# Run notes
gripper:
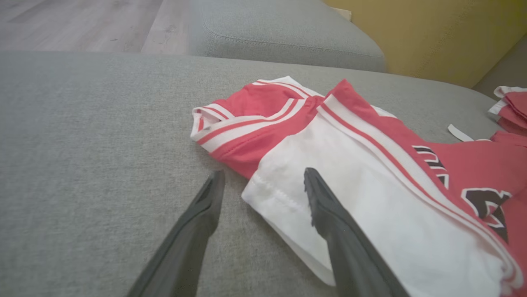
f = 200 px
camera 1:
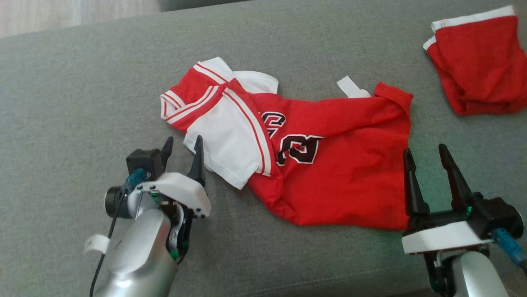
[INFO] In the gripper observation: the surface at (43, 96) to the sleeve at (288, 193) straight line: 22.5 centimeters
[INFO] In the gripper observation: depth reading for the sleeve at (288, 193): 11.5 centimeters
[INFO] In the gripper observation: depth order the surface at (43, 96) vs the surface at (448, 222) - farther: the surface at (43, 96)
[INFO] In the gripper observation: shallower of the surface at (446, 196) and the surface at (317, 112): the surface at (446, 196)
